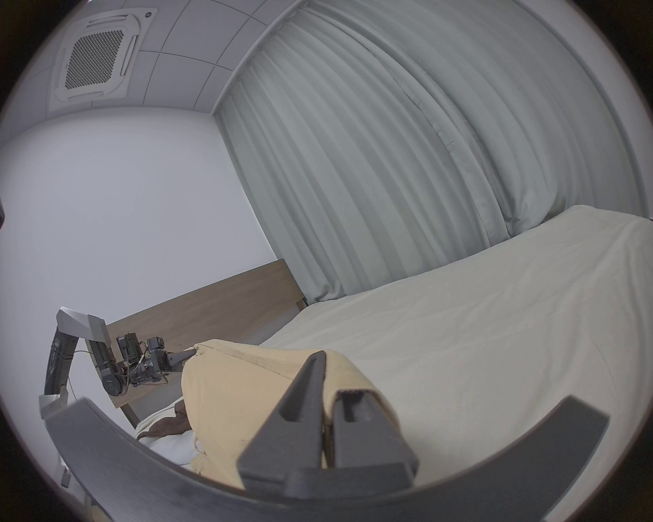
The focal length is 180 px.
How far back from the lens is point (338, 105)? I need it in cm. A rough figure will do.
It's roughly 89cm from the lens.

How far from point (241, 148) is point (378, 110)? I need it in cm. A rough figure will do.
approx 128cm

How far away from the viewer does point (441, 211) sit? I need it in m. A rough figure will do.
I'd say 0.84m.

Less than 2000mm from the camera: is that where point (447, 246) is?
yep

